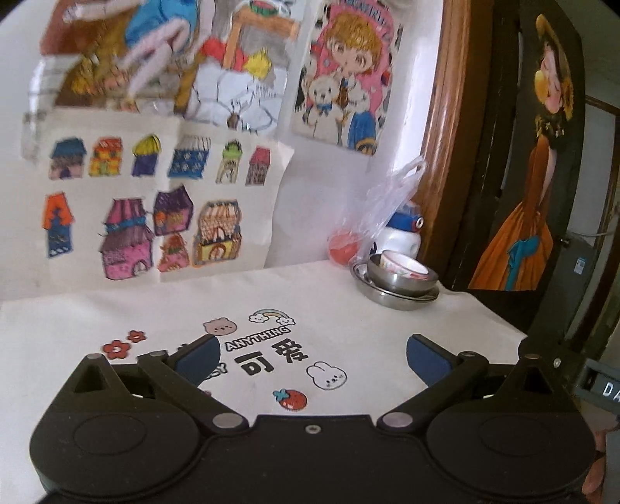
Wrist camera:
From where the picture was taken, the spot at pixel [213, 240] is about 42.5 cm away.
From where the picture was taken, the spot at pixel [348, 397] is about 26.2 cm away.
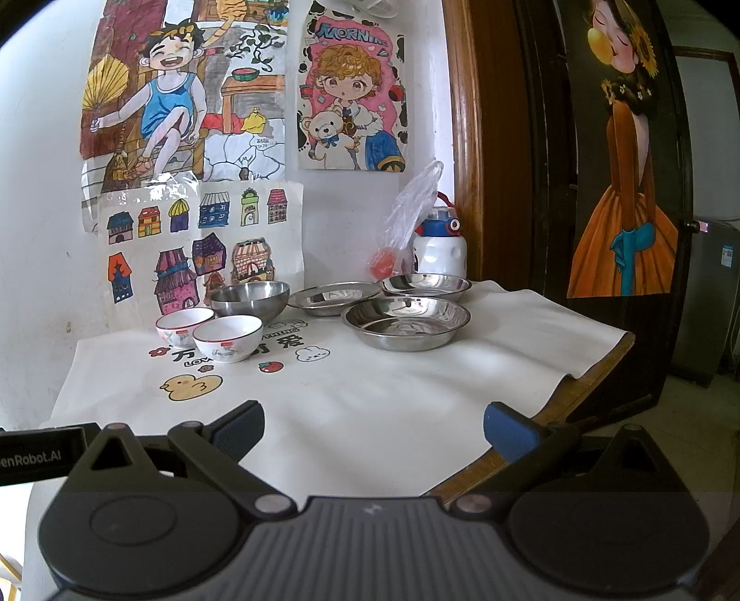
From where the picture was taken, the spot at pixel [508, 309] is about 53.5 cm away.
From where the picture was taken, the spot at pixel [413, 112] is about 68.1 cm away.
